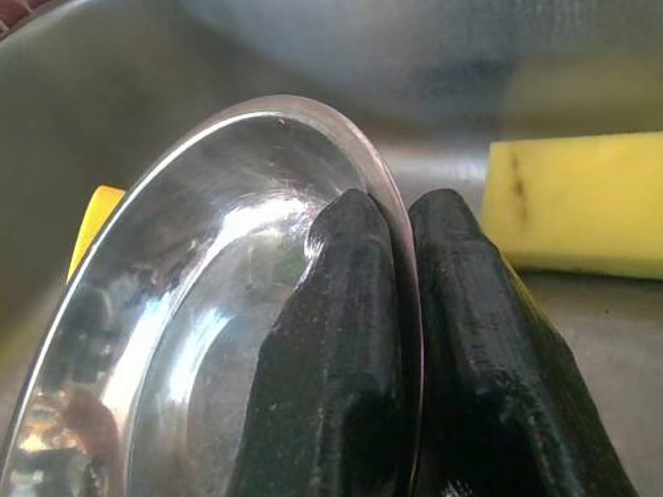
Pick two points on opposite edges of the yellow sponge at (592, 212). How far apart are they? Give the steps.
Actual span ≈ 6.7 cm
Edge pixels: (589, 136), (595, 274)
Apparent span = √((595 − 589)² + (274 − 136)²) = 138 px
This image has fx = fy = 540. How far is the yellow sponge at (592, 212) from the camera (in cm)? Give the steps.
Depth = focal length × actual span ÷ apparent span = 540 × 6.7 ÷ 138 = 26.2 cm
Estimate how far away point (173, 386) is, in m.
0.174
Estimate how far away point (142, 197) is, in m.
0.174
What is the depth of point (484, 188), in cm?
28.8
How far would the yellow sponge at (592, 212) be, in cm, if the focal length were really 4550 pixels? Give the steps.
Depth = focal length × actual span ÷ apparent span = 4550 × 6.7 ÷ 138 = 220.9 cm
